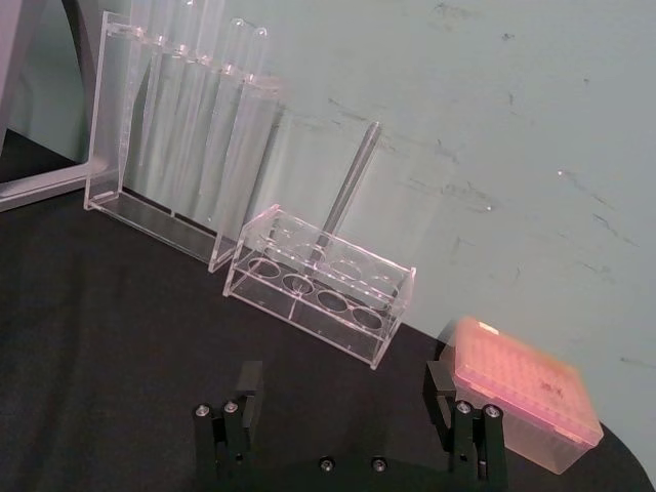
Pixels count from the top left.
Tell me the distance from the viewpoint to the spot at (x=106, y=402). Use cm. Just the number. 24.7
What's the distance from my viewpoint to the spot at (x=495, y=92) in cm? Just the number. 33.6
What's the depth to the spot at (x=615, y=126) in cm? Just the number. 32.0
depth from camera for the spot at (x=227, y=291)
Use cm. Just the number. 37.2
What's the range from the camera to the spot at (x=302, y=71) in cm? Just the number. 37.6
distance camera the spot at (x=569, y=174)
Use cm. Just the number. 34.3
